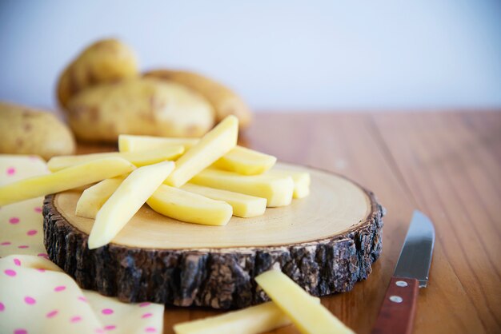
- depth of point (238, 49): 118.2 centimeters
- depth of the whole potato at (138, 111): 87.4 centimeters
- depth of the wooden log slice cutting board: 54.1 centimeters
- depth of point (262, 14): 116.1 centimeters
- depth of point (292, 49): 118.5 centimeters
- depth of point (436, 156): 89.6 centimeters
